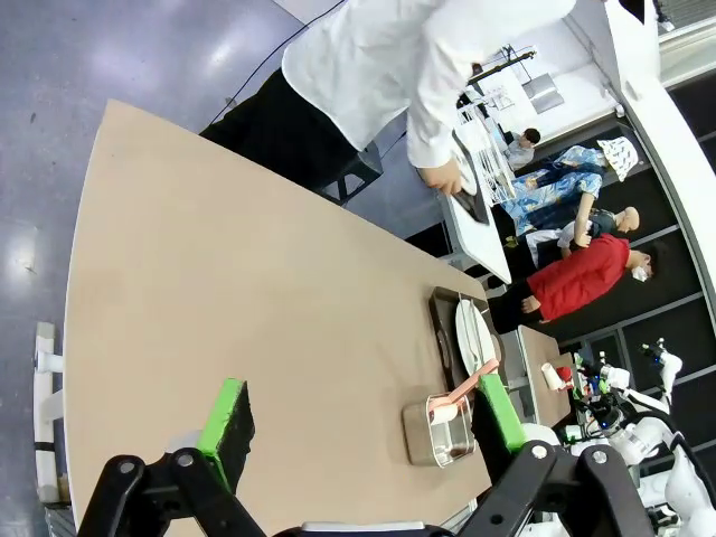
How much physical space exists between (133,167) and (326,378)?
0.366 meters

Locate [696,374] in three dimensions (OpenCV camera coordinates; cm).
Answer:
(364.5, 106.7, 317.6)

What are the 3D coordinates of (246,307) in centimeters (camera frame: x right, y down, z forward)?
(-13.3, 3.9, 47.6)

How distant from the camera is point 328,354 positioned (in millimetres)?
567

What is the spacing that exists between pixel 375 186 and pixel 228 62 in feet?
4.536

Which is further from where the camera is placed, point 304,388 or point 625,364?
point 625,364

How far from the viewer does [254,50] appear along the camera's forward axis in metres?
2.209

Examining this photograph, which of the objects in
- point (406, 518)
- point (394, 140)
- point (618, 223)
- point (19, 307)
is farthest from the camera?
point (394, 140)

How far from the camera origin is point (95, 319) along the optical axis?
318 mm

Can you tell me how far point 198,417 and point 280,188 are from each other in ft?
1.202

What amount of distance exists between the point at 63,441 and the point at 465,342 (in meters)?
1.065

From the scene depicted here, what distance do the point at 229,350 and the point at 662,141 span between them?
521.6 cm

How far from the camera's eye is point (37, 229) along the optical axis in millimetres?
928

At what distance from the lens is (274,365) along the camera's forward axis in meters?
0.479

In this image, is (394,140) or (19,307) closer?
(19,307)

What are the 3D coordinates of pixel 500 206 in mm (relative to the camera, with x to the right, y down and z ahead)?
(744, -355, 2001)

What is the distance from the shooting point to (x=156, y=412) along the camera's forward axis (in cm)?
33.5

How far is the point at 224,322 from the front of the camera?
442 millimetres

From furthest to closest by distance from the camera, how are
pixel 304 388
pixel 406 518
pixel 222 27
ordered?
pixel 222 27 → pixel 406 518 → pixel 304 388

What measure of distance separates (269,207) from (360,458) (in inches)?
15.05

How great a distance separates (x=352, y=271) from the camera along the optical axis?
2.270 feet

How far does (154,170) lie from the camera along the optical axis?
16.75 inches

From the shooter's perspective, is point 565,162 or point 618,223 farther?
point 618,223
